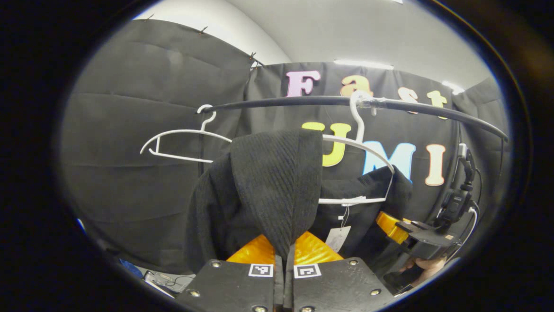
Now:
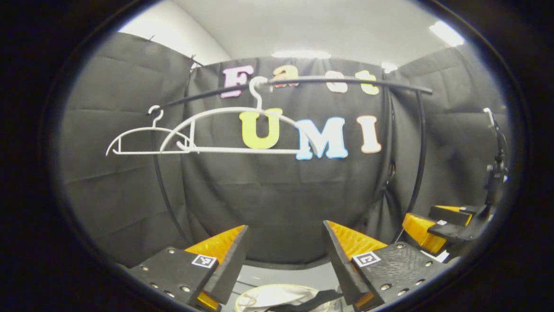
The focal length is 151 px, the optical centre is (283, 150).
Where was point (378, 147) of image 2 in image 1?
[440, 181]
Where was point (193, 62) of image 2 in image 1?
[253, 60]
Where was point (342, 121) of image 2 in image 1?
[412, 147]
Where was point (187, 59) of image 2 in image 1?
[247, 57]
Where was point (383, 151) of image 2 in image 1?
[444, 185]
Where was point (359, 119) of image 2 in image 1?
[428, 147]
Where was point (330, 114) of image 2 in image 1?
[400, 137]
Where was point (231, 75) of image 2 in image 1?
[296, 79]
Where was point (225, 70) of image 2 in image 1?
[289, 73]
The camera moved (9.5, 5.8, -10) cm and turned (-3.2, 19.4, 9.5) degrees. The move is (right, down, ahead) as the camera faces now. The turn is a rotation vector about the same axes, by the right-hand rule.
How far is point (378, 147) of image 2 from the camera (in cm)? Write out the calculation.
In image 1: (440, 181)
Lens distortion: too large to triangulate
Depth by eye ≈ 103.2 cm
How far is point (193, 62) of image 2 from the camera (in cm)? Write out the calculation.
In image 1: (253, 60)
Lens distortion: too large to triangulate
Depth by eye ≈ 128.1 cm
